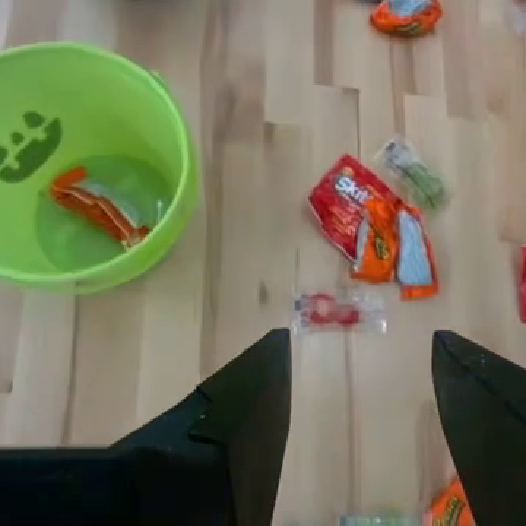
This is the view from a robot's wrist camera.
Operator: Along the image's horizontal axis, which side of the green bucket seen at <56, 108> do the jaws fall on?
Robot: right
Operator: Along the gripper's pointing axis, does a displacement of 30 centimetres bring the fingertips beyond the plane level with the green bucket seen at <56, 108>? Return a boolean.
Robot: true
